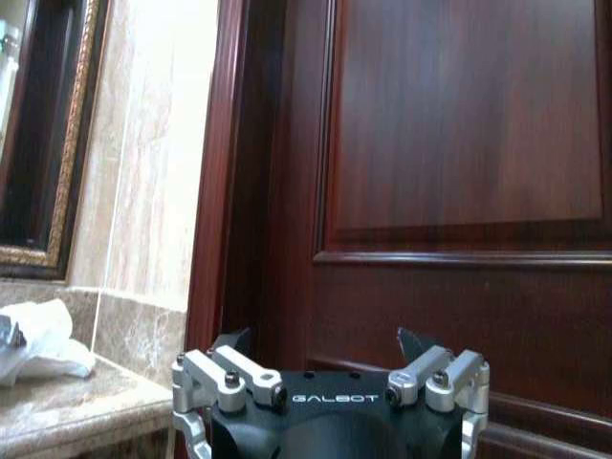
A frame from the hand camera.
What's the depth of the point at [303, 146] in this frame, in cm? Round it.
Roughly 61 cm.
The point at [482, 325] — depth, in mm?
Roughly 399 mm.
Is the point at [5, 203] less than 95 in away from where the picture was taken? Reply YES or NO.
YES.
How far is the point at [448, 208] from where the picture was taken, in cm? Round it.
Roughly 45 cm.
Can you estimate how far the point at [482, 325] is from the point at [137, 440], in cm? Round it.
Roughly 53 cm.
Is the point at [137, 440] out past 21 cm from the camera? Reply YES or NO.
YES.
